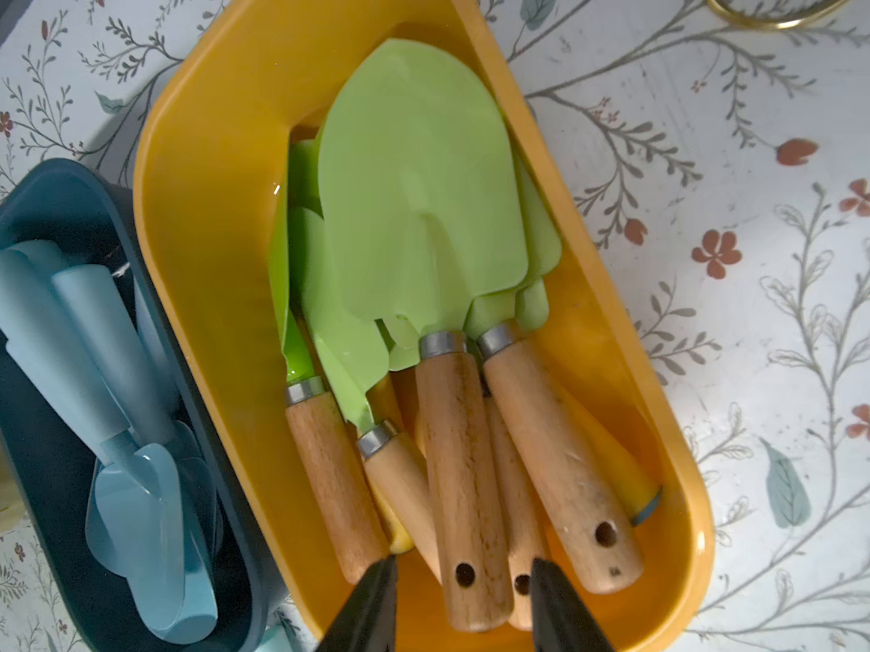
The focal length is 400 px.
> Quick one: in the hand's frame, is the orange box at pixel (258, 81) up or down from the tool line, and how far, in cm?
Target offset 10.7 cm up.
> Estimate the left/right move needed to align the gripper with the orange box at pixel (258, 81). Answer in cm.
8.8 cm left.
> how far sideways is the wooden handle at pixel (463, 482) from the tool tip
Answer in cm.
0.2 cm left.
> Going 2 cm along the direction the fingers point: short of the wooden handle at pixel (463, 482) still? Write 1 for yes and 0 for no.
1
> How much does the wrist need to advance for the fingertips to be even with the orange box at pixel (258, 81), in cm?
Approximately 13.4 cm.
